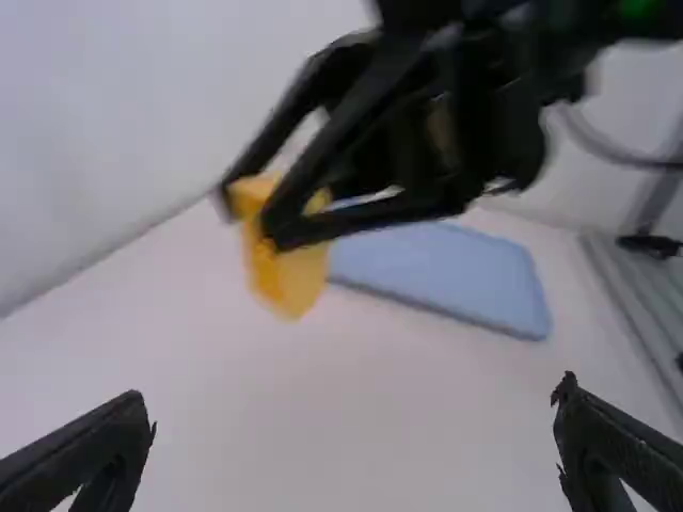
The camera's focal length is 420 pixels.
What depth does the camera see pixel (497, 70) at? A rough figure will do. About 14 centimetres.
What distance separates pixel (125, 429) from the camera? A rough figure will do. 8 centimetres or so.
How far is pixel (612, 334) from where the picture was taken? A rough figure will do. It's about 57 centimetres away.
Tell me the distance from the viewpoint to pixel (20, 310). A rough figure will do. About 41 centimetres.
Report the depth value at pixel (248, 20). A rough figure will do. It's about 70 centimetres away.
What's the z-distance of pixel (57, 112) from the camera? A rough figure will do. About 42 centimetres from the camera.
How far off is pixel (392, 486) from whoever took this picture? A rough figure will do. Roughly 32 centimetres from the viewpoint.
